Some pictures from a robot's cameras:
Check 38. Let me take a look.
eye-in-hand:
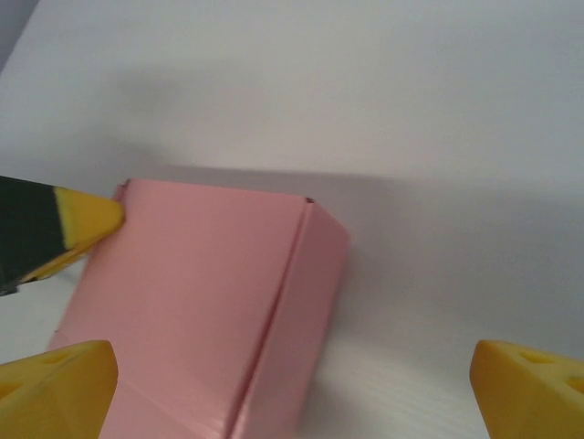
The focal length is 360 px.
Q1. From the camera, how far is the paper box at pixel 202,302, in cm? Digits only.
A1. 15.9

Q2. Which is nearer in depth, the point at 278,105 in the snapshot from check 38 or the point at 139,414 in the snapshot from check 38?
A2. point at 139,414 in the snapshot from check 38

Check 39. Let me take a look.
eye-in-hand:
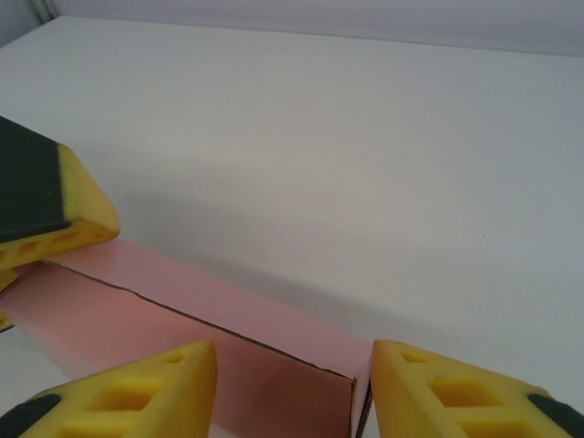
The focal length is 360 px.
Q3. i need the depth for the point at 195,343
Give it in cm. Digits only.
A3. 8.7

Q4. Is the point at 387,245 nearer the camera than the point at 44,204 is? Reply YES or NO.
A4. NO

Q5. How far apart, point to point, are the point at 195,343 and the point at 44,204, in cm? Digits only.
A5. 7.2

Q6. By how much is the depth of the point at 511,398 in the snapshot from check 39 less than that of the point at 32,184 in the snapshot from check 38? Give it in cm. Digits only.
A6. 11.9

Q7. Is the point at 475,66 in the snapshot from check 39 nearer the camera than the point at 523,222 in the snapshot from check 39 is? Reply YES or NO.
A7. NO

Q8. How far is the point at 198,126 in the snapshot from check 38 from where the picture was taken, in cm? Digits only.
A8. 26.9

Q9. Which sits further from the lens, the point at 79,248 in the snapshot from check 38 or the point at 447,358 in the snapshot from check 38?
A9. point at 79,248 in the snapshot from check 38

